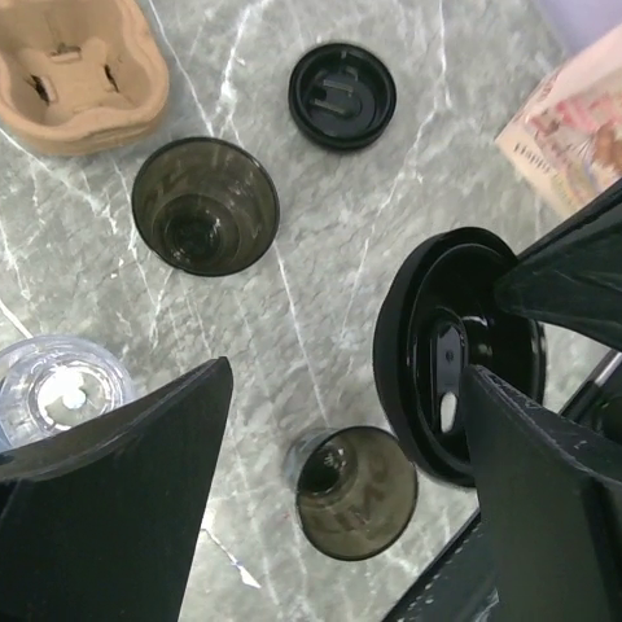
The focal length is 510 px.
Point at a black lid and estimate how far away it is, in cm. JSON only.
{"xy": [342, 90], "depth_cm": 42.9}
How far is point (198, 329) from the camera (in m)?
0.40
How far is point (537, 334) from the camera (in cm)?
19.6
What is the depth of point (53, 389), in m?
0.35
